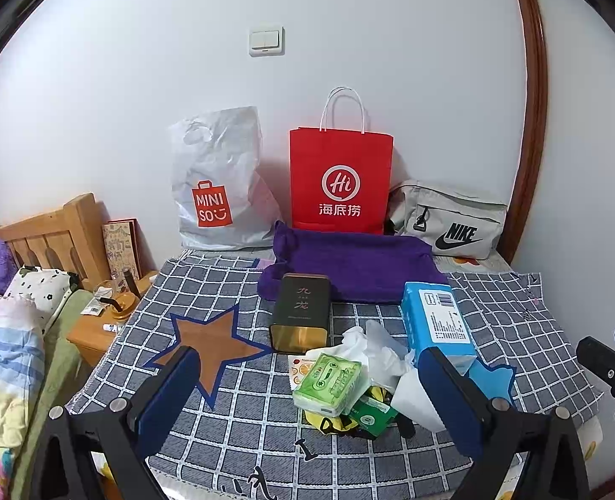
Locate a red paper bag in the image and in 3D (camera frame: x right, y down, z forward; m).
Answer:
(342,179), at (0.077, -0.158, 0.567)

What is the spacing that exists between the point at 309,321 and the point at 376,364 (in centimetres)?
10.6

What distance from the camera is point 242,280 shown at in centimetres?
50.7

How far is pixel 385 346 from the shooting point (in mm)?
315

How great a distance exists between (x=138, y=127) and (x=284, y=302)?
704 millimetres

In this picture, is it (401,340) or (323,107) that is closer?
(401,340)

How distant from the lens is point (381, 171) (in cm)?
55.1

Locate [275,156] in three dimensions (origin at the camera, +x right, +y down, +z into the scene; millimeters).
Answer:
(-84, -249, 662)

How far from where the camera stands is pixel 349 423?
235 millimetres

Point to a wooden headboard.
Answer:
[56,230]

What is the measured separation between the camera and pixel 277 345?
1.159 ft

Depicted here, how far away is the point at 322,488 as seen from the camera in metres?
0.19

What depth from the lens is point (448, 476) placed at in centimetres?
17.9

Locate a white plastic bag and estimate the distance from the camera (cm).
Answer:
(221, 184), 49.2 cm

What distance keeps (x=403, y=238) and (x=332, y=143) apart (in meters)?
0.28

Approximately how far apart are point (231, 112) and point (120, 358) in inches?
18.48

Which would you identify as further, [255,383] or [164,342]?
[164,342]

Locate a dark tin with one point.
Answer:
(300, 313)

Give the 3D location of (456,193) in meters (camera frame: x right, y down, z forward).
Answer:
(0.381, -0.153, 0.580)

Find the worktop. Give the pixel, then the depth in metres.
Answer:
(272, 459), 0.217 metres

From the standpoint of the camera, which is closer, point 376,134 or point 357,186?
point 376,134

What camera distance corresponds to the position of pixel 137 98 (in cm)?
55.9

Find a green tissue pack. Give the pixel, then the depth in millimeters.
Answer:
[329, 383], 245 millimeters
